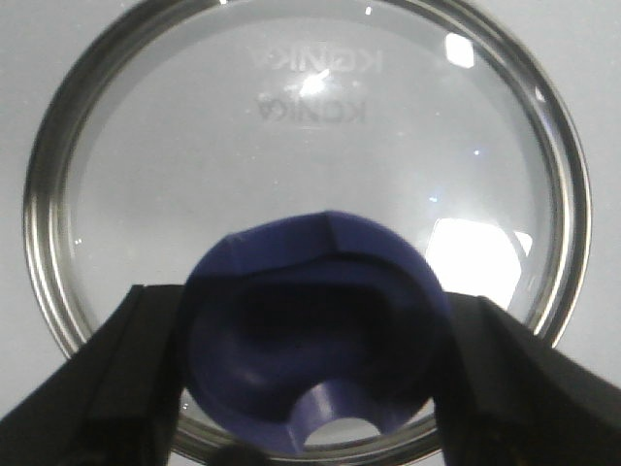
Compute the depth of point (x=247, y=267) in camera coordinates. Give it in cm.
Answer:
9.9cm
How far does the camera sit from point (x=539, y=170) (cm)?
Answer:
15.3cm
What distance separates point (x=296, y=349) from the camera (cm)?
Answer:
10.7cm
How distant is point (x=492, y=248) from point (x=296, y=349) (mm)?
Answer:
85mm
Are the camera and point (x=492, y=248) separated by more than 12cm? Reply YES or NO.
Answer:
YES
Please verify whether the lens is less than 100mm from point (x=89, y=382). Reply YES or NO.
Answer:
YES
